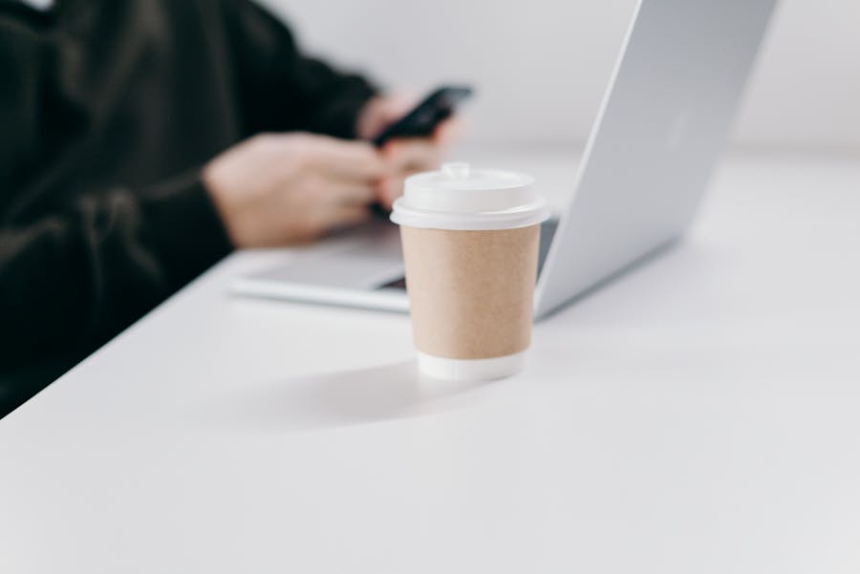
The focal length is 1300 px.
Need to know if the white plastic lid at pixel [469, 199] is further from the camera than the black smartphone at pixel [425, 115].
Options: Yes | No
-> No
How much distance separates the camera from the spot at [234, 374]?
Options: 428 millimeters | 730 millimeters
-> 730 millimeters
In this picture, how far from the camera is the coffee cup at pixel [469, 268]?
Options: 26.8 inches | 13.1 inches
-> 26.8 inches
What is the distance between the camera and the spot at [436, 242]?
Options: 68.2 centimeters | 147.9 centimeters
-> 68.2 centimeters
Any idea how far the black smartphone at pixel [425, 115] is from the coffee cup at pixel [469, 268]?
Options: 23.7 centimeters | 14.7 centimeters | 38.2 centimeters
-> 38.2 centimeters
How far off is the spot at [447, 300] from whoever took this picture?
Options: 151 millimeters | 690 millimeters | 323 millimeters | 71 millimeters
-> 690 millimeters
